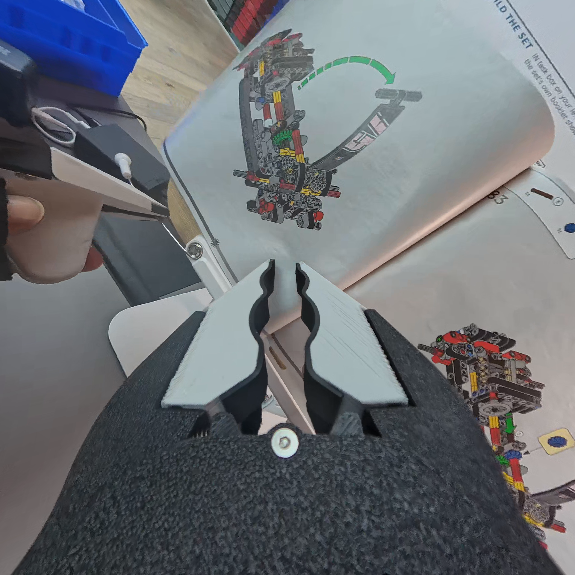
[request] Does the gap between the lens and the point at (x=161, y=192) exceed 150 mm? (yes/no)
[reply] yes
[request] Find which of the point at (x=68, y=308) and the point at (x=263, y=270) lies farther from the camera.
[reply] point at (x=68, y=308)
[request] Camera distance of the point at (x=250, y=5) (mm)? Leave out the unit.
[reply] 3457
[request] When you look at this picture and think about how far things are from the camera, which would you say is nearer, the point at (x=232, y=0) or the point at (x=290, y=384)?
[reply] point at (x=290, y=384)
[request] Camera distance of the point at (x=30, y=260) (mm)? Leave out the unit.
[reply] 108
